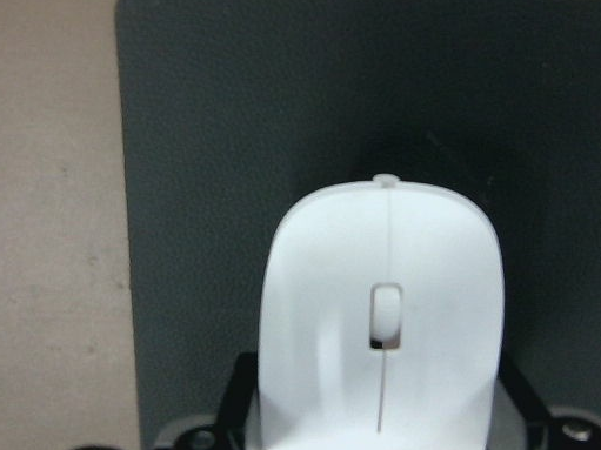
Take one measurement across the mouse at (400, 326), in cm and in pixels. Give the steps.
True span ~ 5.8 cm
Edges: (261, 311), (501, 337)
Span in pixels = sqrt((501 - 261)**2 + (337 - 311)**2) = 241 px
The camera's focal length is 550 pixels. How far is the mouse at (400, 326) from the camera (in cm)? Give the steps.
Distance from the camera = focal length * true span / span in pixels = 550 * 5.8 / 241 = 13.2 cm
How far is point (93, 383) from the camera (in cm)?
16.9
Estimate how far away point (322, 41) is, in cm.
13.9
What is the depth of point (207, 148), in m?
0.15
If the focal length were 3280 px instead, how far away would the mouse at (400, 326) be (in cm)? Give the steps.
Distance from the camera = focal length * true span / span in pixels = 3280 * 5.8 / 241 = 78.9 cm
